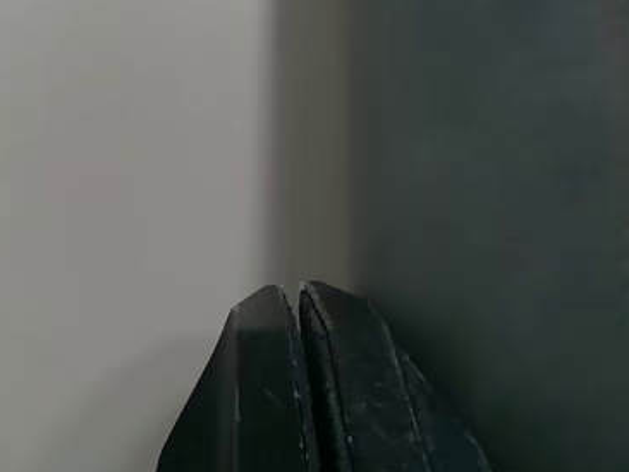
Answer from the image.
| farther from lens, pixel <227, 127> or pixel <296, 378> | pixel <227, 127> |
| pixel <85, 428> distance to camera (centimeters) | 10.8 |
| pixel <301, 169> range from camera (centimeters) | 13.0 |
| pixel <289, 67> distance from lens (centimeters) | 14.0 |
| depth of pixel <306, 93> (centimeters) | 13.7 |
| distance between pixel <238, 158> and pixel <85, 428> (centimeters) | 5.7 |
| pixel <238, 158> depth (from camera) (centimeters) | 13.2 |
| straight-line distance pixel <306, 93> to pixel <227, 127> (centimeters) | 1.7 |
